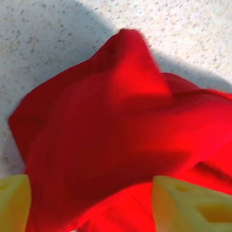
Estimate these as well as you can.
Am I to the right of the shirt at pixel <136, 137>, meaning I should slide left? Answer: Nope.
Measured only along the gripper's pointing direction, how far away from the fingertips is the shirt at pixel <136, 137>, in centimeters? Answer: 2.6 centimeters.
